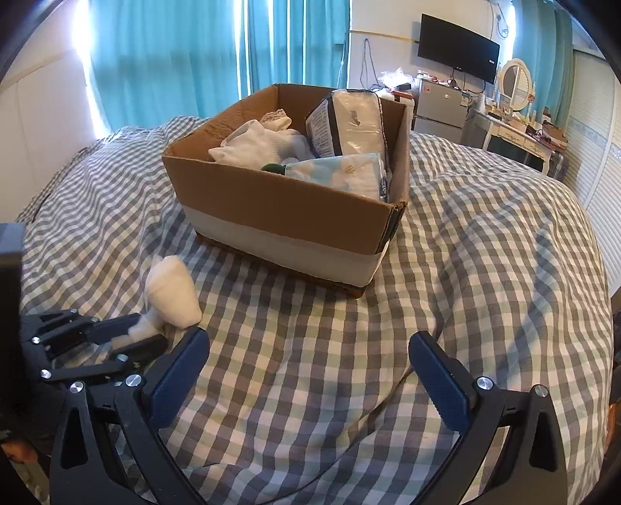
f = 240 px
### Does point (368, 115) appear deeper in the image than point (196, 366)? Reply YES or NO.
YES

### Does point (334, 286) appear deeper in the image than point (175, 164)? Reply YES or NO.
YES

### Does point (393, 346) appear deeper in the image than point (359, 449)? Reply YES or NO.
YES

